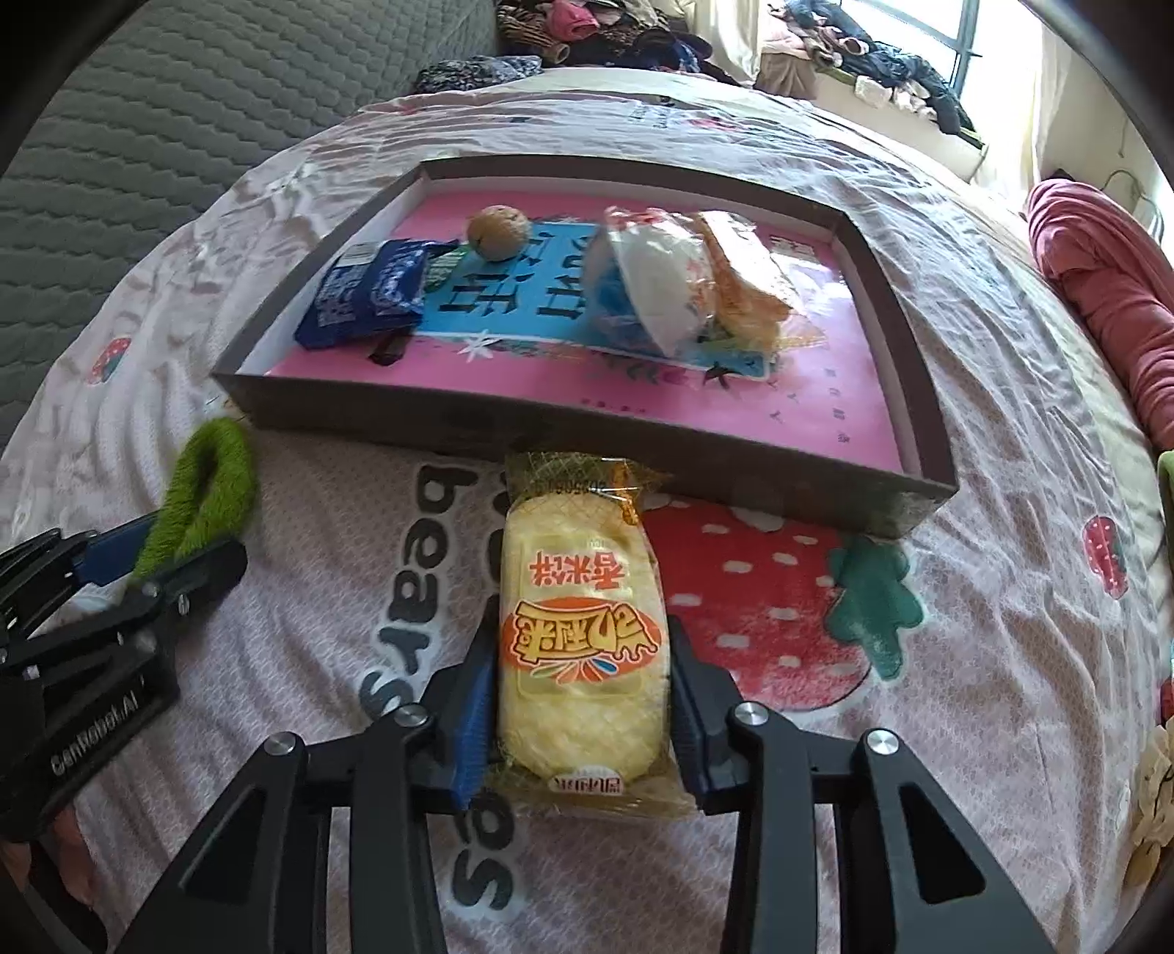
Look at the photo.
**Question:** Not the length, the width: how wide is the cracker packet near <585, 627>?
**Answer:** About 3.6 centimeters

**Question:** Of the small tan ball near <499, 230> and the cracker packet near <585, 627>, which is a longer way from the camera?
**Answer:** The small tan ball

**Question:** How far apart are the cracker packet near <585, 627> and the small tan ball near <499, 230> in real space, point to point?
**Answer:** About 18.3 centimeters

